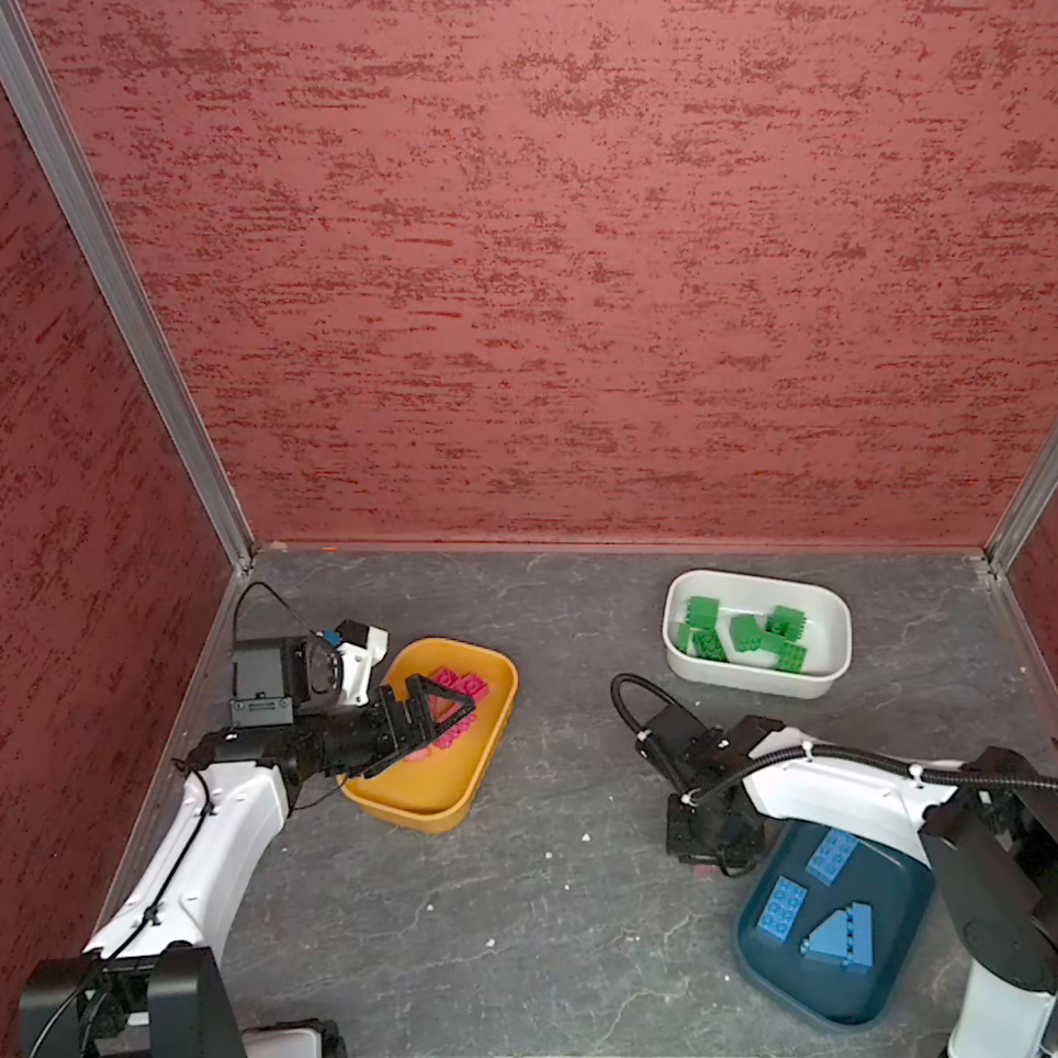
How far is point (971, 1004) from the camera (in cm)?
60.4
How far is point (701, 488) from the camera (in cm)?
119.5
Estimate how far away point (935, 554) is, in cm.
125.4
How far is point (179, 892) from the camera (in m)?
0.474
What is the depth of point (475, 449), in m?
1.137
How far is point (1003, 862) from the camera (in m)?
0.487
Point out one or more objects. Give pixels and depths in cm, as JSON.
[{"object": "green long brick", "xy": [704, 642], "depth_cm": 110.8}, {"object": "green brick", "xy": [787, 623], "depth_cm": 111.1}, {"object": "yellow plastic bin", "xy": [453, 778], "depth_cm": 100.2}, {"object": "white plastic bin", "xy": [828, 639], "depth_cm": 113.2}]
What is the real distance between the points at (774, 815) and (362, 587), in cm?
76.7
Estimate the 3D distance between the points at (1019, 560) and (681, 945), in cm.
84.7
